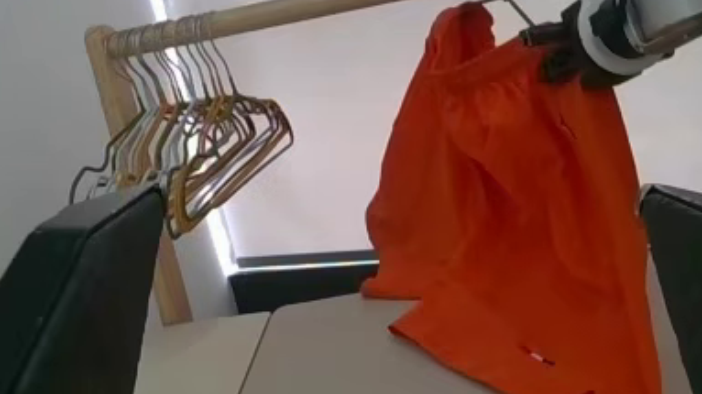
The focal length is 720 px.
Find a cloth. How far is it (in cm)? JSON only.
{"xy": [504, 224], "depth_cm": 67.0}
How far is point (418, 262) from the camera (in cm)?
73.3
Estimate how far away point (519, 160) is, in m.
0.62
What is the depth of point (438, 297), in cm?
66.4
